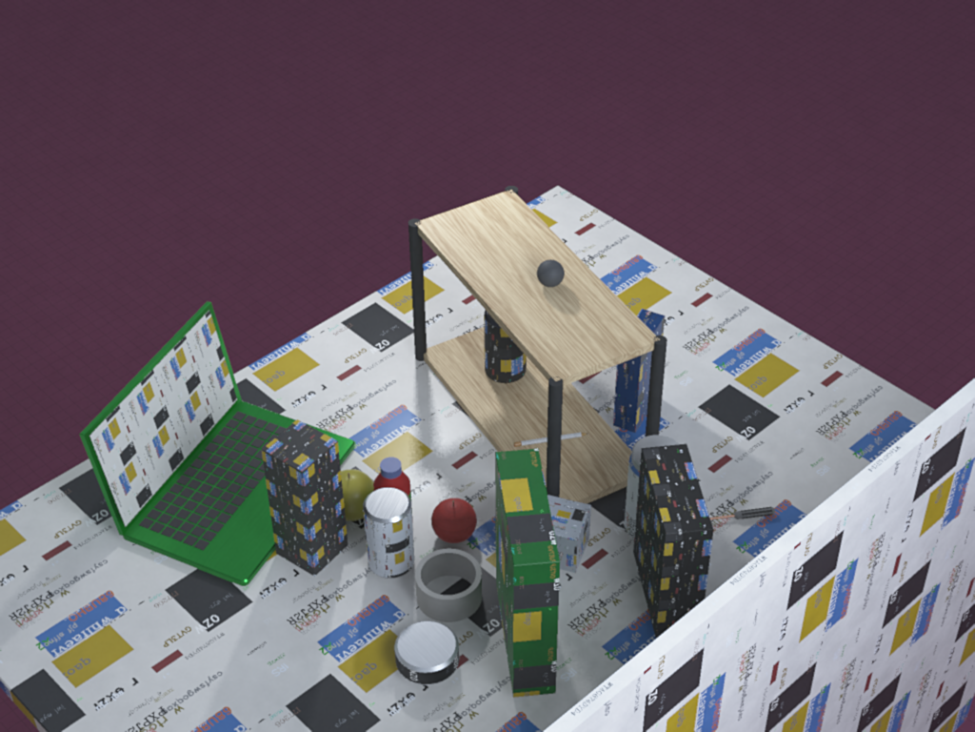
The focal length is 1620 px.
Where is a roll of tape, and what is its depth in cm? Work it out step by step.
Position in the image: (449, 603)
Endpoints: (448, 549), (448, 621)
Span in the image = 621 - 549 = 72 px
Actual span ≈ 10.3 cm
Depth = focal length · actual span / span in the image = 1620 · 10.3 / 72 = 231.8 cm
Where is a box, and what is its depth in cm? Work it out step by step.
Position in the image: (306, 497)
Endpoints: (270, 503), (342, 492)
Span in the image = √((342 - 270)² + (503 - 492)²) = 73 px
Actual span ≈ 10.0 cm
Depth = focal length · actual span / span in the image = 1620 · 10.0 / 73 = 221.9 cm
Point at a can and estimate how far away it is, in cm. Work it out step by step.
Position in the image: (388, 532)
Endpoints: (366, 535), (412, 531)
Span in the image = √((412 - 366)² + (535 - 531)²) = 46 px
Actual span ≈ 6.4 cm
Depth = focal length · actual span / span in the image = 1620 · 6.4 / 46 = 225.4 cm
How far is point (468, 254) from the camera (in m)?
2.382
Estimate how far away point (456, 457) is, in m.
2.451
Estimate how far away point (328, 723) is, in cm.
209.5
